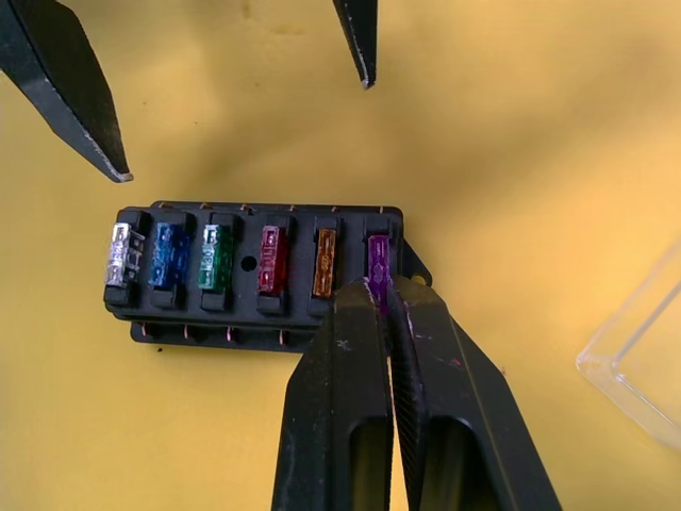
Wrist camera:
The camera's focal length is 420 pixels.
Q1. Can you tell how far the spot at (557, 291) is from the camera? Measure in centimetres.
A1. The spot at (557, 291) sits about 13.6 cm away.

Q2. Compared to the spot at (232, 238), how much farther from the lens is the spot at (277, 26)? Measure in centimetres.
A2. 4.7 cm more distance.

Q3. 5 cm — is the spot at (72, 60) closer than that to the camera?
A3. no

Q4. Give the depth of the spot at (230, 92) relative to the camera. Measure in centimetres.
A4. The spot at (230, 92) sits about 16.9 cm away.

Q5. depth of the spot at (329, 324)
Measure in centimetres.
A5. It's 7.4 cm away.

